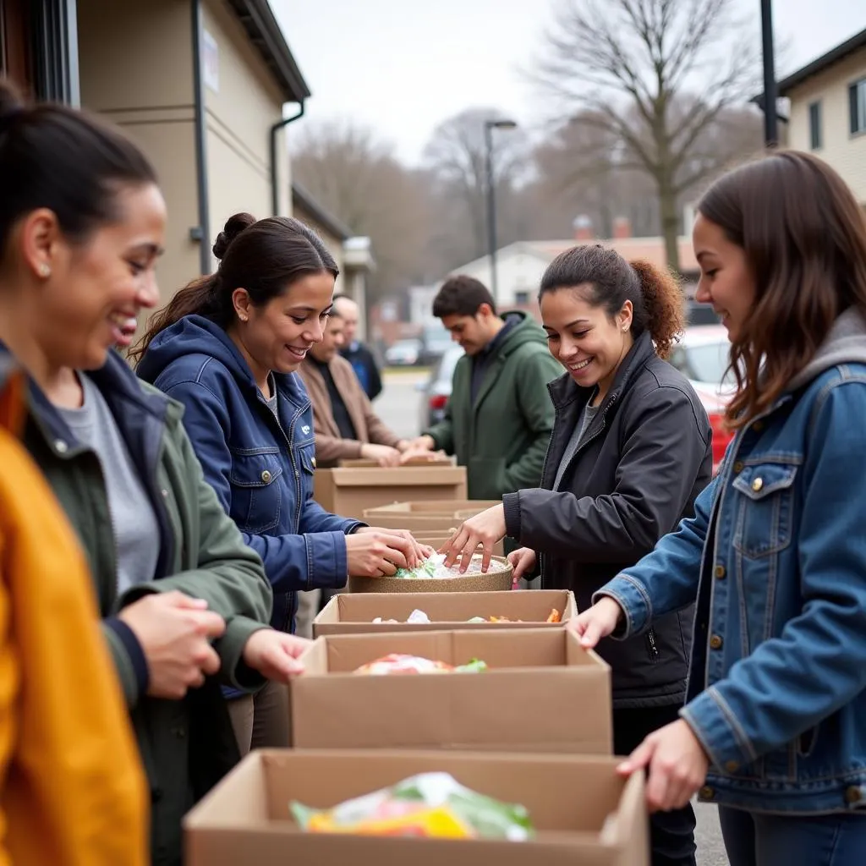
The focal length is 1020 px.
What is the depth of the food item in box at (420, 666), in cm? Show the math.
Opposite edges: (358, 667), (487, 667)
Real span: about 24.7 cm
Span in pixels = 487 - 358 = 129 px
Depth = focal length * real span / span in pixels = 1020 * 24.7 / 129 = 195.3 cm
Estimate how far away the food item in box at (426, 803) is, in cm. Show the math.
Opposite edges: (288, 806), (529, 815)
Real span: about 33.2 cm
Span in pixels = sqrt((529 - 288)^2 + (815 - 806)^2) = 241 px
Depth = focal length * real span / span in pixels = 1020 * 33.2 / 241 = 140.5 cm
